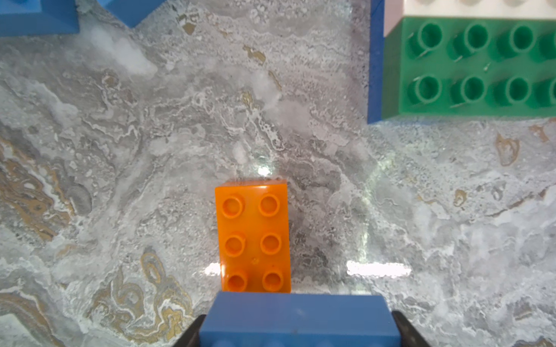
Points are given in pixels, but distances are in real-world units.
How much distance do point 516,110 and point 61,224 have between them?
20.9 centimetres

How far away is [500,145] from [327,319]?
12.5 centimetres

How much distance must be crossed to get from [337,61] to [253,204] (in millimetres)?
77

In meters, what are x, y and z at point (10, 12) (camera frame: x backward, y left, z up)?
(-0.111, 0.104, 0.059)

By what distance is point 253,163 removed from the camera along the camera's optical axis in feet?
0.432

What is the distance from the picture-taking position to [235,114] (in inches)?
5.13

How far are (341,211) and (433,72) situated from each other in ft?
0.237

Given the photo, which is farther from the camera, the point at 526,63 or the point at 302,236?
the point at 302,236

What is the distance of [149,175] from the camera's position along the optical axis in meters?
0.135

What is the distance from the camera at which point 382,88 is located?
10.7 cm

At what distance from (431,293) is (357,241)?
0.167 ft

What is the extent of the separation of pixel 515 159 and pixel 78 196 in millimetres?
227

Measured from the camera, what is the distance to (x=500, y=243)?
0.423 feet

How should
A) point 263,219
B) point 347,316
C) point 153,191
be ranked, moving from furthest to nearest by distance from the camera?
point 153,191
point 263,219
point 347,316

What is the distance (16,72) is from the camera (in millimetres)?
134

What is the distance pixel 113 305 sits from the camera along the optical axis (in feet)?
0.465

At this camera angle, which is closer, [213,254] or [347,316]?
[347,316]

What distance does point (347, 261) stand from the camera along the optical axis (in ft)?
0.439

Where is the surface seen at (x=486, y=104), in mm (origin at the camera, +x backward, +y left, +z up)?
(-87, -76, 23)

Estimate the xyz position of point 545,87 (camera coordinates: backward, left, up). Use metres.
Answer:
(-0.082, -0.095, 0.029)

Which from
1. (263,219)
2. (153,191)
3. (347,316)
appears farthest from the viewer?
(153,191)

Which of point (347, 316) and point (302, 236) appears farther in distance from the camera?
point (302, 236)

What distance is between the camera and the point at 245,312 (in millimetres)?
85
